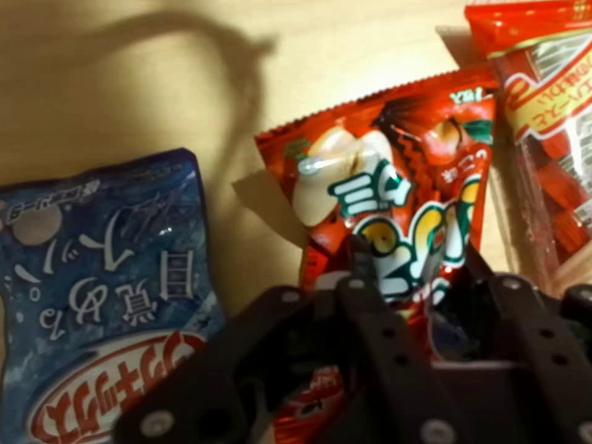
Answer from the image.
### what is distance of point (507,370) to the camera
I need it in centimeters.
9.4cm

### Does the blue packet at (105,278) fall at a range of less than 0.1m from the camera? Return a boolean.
False

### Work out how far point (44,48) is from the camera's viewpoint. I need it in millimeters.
183mm

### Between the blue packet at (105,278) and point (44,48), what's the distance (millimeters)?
94mm

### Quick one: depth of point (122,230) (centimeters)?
16.9cm

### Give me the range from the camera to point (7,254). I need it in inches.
6.6in

